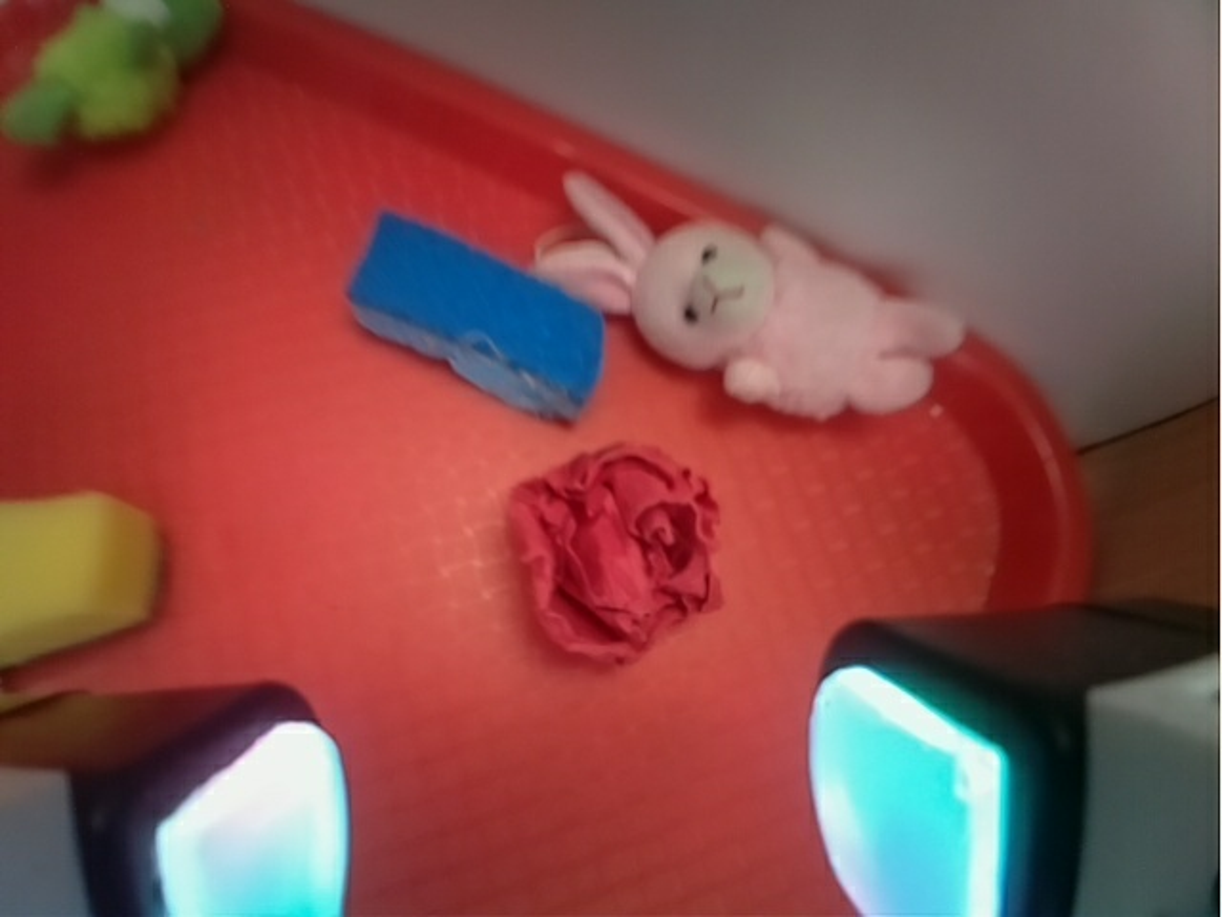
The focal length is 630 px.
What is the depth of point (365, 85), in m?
0.179
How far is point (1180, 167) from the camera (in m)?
0.115
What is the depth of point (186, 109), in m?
0.178
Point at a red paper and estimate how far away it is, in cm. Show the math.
Location: (617, 526)
Edges: (597, 454), (650, 643)
Size in the image = √((650 - 597)² + (643 - 454)²) = 196 px
Physical size ≈ 3.8 cm
Distance = focal length · physical size / size in the image = 630 · 3.8 / 196 = 12.2 cm
